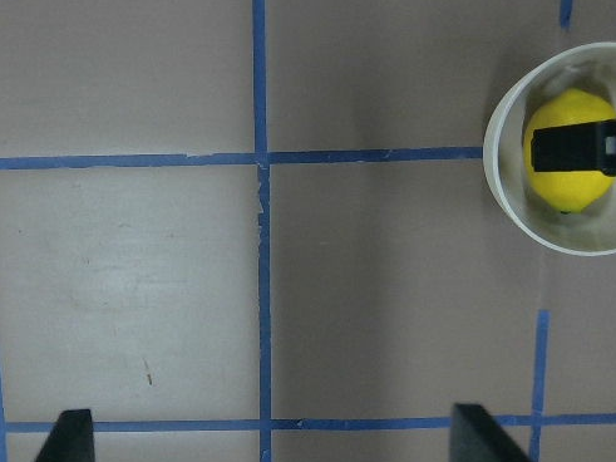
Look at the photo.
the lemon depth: 43 centimetres
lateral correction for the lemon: right
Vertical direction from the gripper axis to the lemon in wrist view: up
